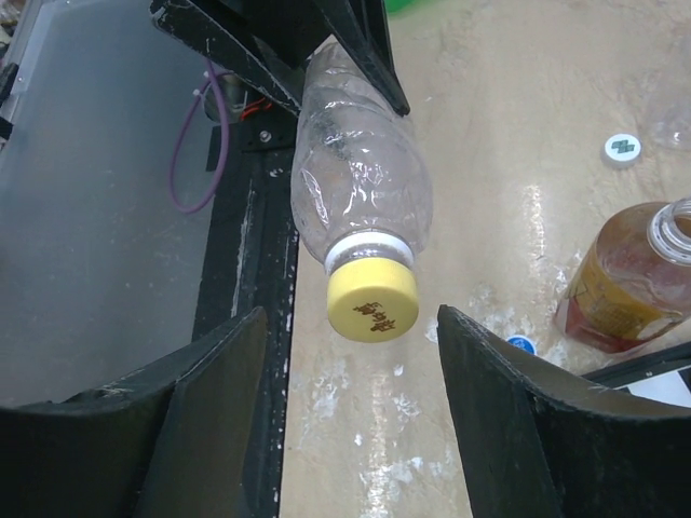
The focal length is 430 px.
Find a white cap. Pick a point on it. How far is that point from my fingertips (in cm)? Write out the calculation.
Where the fingertips would meet: at (349, 316), depth ≈ 14.9 cm
White cap: at (622, 148), depth ≈ 37.9 cm
Ahead = object depth - fingertip depth = 37.9 - 14.9 = 23.0 cm
Right of the fingertips ≈ 24.4 cm
Down from the fingertips ≈ -12.4 cm
Distance = sqrt(ahead^2 + right^2 + down^2) = sqrt(23.0^2 + 24.4^2 + (-12.4)^2) = 35.8 cm
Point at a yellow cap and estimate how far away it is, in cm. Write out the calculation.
Position in the image: (373, 290)
Edges: (327, 300), (417, 300)
Size in the image = 417 - 327 = 90 px
True size ≈ 2.8 cm
Depth = focal length * true size / size in the image = 430 * 2.8 / 90 = 13.4 cm
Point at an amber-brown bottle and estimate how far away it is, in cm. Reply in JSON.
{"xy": [627, 296], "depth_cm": 22.7}
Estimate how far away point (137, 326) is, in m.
0.47
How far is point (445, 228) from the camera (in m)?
0.41
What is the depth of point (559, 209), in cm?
38.8
